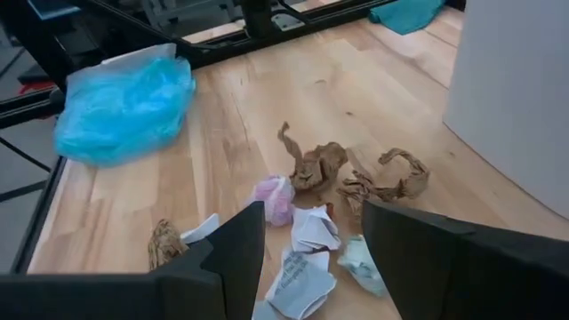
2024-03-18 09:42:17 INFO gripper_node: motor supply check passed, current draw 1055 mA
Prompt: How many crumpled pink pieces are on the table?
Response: One

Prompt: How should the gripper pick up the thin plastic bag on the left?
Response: Pinch a fold gently

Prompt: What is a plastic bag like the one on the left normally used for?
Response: Holding or carrying things

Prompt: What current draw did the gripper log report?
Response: The log reported a current draw of 1055 mA.

Prompt: Check whether pixel x=204, y=114 lies at a greater depth than the pink wrapper at pixel x=273, y=197. True or false?
Response: True.

Prompt: Pixel x=264, y=263 vs pixel x=386, y=56: is the first one nearer the camera? True or false?
Response: True.

Prompt: What is the direct line distance between the pink wrapper at pixel x=273, y=197 and pixel x=516, y=173? No need to be exact. Write numbers in words.
Response: Twenty-three centimetres.

